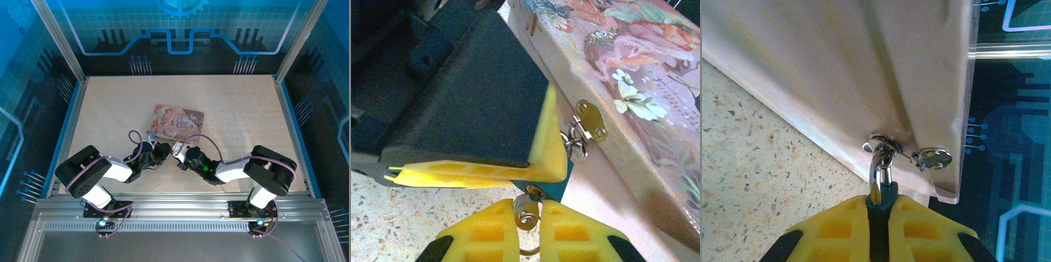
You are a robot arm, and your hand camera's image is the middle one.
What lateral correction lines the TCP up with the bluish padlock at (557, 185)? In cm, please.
1.2 cm right
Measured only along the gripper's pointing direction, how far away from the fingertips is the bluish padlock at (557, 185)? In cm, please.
0.5 cm
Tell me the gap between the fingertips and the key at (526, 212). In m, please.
0.015 m
